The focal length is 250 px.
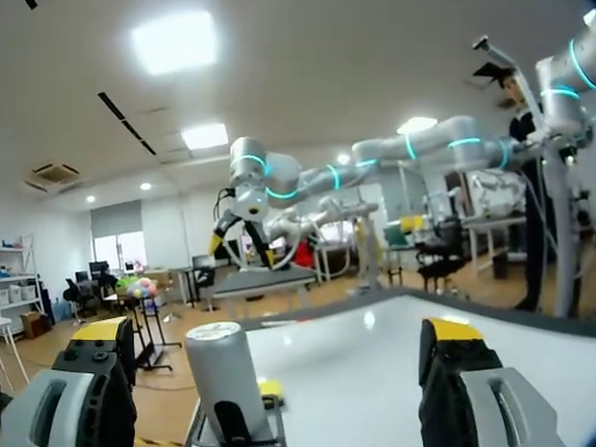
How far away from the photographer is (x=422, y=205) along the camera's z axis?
502.2 cm

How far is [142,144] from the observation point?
2.742 m

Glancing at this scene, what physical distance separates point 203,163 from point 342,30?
10.110ft

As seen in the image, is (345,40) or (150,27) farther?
(345,40)

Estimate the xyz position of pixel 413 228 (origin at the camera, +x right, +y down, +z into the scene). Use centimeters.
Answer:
(232.2, 11.5, 453.7)

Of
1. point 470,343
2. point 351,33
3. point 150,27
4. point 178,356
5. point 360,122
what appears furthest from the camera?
point 360,122

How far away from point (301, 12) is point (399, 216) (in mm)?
4801

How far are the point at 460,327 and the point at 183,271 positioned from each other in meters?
5.089

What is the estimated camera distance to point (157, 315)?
7.777 ft

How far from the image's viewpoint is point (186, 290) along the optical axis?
4524mm

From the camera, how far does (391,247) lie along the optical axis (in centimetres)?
257.2

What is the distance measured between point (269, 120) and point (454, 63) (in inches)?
103.36

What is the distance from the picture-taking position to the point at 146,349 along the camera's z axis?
6.336ft

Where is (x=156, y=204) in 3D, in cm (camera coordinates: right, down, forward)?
(-304.5, -39.9, 462.8)

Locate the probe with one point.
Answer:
[229,383]

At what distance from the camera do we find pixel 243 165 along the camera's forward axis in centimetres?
61.7

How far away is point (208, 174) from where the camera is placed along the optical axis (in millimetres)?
4391

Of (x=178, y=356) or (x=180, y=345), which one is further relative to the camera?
(x=180, y=345)
